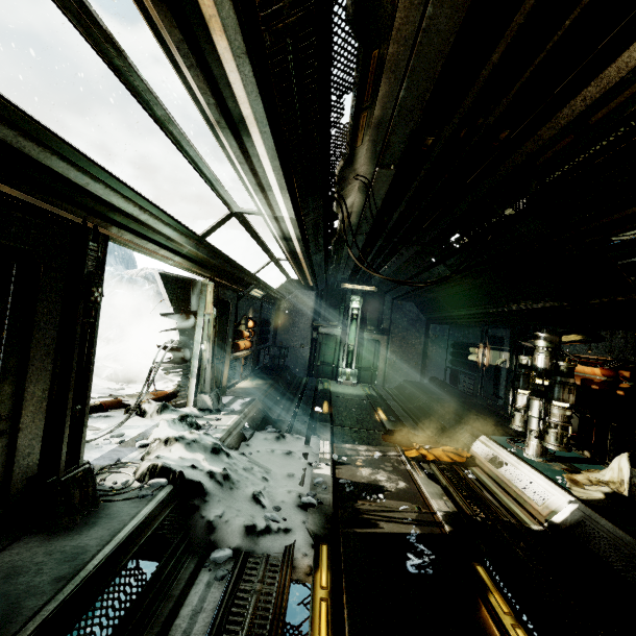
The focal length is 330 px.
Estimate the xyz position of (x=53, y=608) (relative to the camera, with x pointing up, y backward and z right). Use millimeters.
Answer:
(-1903, -2218, -1732)

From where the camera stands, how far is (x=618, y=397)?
21.2ft

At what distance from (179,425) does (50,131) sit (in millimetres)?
4538

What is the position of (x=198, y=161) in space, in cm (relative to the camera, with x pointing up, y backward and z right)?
(165, -350, -125)

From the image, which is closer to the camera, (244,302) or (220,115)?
(220,115)

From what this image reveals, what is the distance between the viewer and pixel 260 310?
1207 cm

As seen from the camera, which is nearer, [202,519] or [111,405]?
[202,519]

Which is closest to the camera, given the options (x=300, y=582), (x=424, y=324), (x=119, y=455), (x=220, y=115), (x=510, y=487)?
(x=220, y=115)

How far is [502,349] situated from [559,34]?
9.63 meters

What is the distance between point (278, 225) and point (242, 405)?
4330 millimetres

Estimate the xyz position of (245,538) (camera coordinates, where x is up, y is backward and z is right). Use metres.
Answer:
(-2.39, -3.65, -0.79)

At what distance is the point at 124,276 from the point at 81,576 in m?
22.2

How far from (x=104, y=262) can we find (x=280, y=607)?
3598mm

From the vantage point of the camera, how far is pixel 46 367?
302cm

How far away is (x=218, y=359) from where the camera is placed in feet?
25.9

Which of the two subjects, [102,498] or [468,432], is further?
[468,432]

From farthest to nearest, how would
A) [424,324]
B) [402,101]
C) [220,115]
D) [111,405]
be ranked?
[424,324]
[111,405]
[402,101]
[220,115]

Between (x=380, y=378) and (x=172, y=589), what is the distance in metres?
13.2

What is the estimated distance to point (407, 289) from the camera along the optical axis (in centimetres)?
1226

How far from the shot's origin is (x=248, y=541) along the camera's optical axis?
3.63m

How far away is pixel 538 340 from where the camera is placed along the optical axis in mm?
6414

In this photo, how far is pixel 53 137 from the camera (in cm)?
232

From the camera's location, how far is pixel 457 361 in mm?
14370
